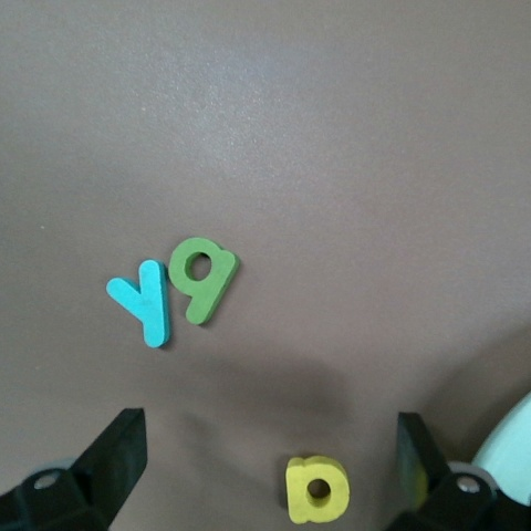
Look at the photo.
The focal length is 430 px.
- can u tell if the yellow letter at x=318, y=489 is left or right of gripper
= right
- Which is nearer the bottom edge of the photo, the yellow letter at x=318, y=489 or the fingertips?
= the yellow letter at x=318, y=489
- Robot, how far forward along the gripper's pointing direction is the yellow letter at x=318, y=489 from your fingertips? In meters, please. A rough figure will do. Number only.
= 0.01
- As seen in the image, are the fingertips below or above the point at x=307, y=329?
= below
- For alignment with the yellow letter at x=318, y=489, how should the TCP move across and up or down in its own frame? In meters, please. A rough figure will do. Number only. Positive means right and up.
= [0.02, -0.03]
